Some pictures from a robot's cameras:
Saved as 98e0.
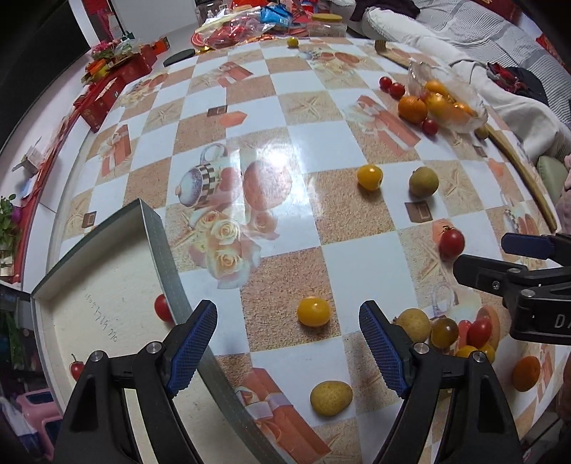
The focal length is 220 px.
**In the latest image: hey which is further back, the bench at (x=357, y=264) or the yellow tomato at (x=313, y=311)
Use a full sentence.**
Of the bench at (x=357, y=264) and the yellow tomato at (x=313, y=311), the one farther from the camera is the bench.

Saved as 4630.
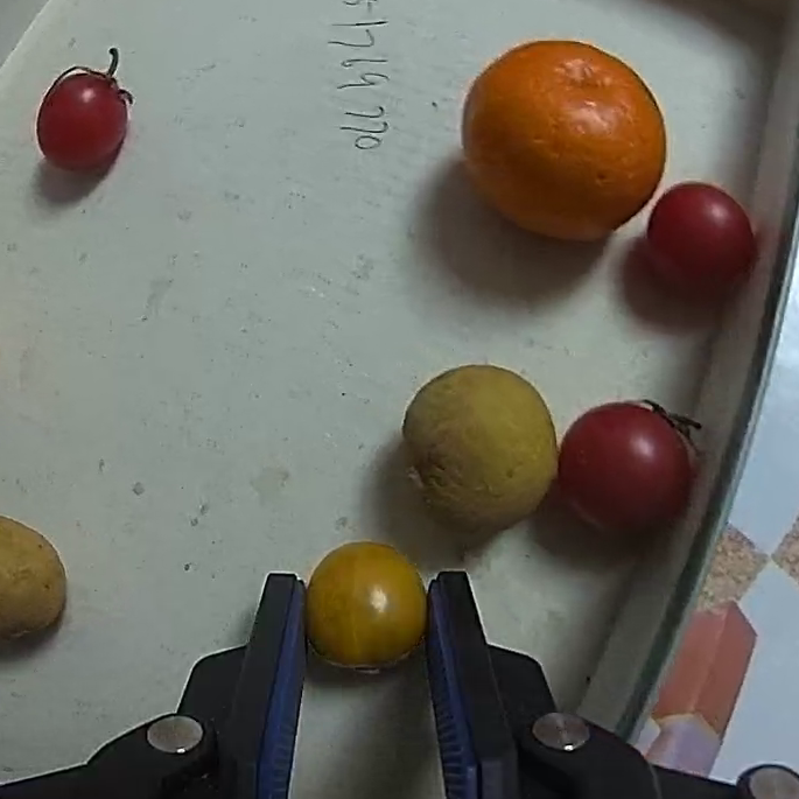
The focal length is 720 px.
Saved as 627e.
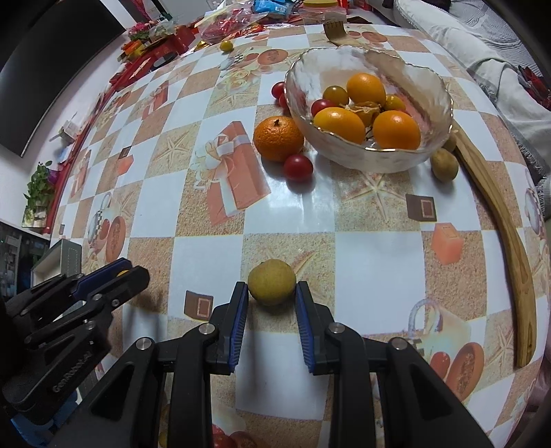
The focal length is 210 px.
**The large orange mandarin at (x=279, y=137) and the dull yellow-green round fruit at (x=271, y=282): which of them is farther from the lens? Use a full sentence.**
Checking the large orange mandarin at (x=279, y=137) against the dull yellow-green round fruit at (x=271, y=282), the farther from the camera turns out to be the large orange mandarin.

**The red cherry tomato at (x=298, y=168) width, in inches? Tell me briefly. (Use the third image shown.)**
The red cherry tomato at (x=298, y=168) has a width of 0.8in.

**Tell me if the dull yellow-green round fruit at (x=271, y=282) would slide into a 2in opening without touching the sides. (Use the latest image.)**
Yes

